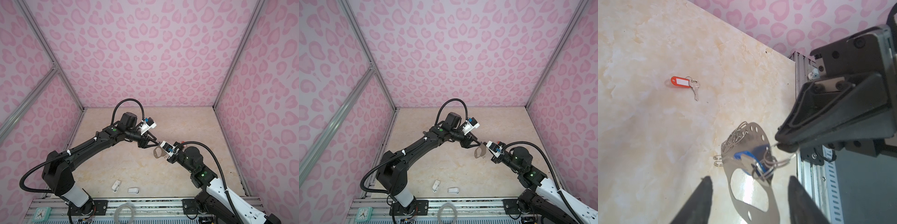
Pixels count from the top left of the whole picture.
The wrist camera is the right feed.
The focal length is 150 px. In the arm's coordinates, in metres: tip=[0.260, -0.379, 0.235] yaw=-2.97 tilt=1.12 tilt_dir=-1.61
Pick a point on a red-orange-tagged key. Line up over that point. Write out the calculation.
Red-orange-tagged key: at (682, 81)
Where the gripper would land: (693, 203)
Offset right in the picture ≈ -0.067 m
Offset up in the picture ≈ 0.219 m
Picture right, in the arm's axes = (cos(yaw), sin(yaw)) = (cos(-2.97), sin(-2.97)) = (-0.985, -0.171)
Picture up, in the arm's axes = (-sin(yaw), cos(yaw)) = (0.171, -0.985)
Move = offset right × picture right + offset up × picture up = -0.067 × (-0.985, -0.171) + 0.219 × (0.171, -0.985) = (0.103, -0.204) m
New position = tip + move = (0.260, -0.379) + (0.103, -0.204) = (0.363, -0.583) m
Distance to move = √(0.103² + (-0.204)²) = 0.229 m
Lined up already (within 0.02 m)? 0.229 ≥ 0.02, so no
